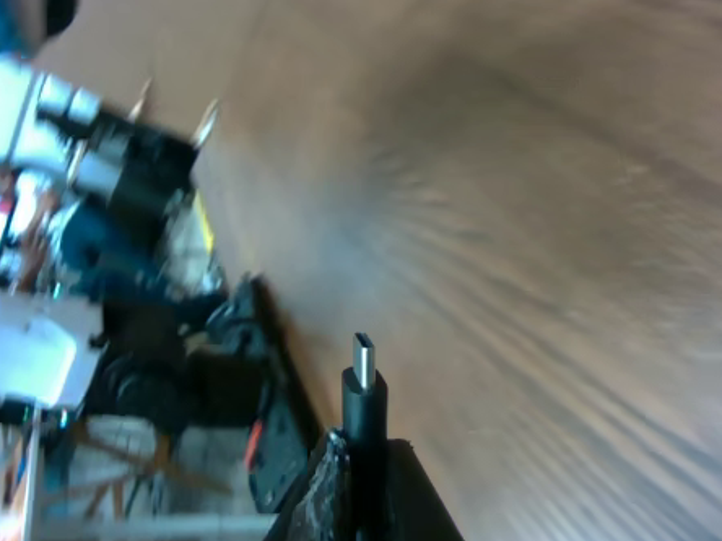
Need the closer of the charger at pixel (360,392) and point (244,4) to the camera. the charger at pixel (360,392)
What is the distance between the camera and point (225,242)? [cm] Its depth is about 69.3 centimeters.
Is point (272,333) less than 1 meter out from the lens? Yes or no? yes
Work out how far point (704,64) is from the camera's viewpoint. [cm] Roughly 24.7 centimeters.
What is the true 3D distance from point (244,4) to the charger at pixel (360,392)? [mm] approx 888 millimeters
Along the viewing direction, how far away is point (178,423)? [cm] It's 38.9 centimeters away.
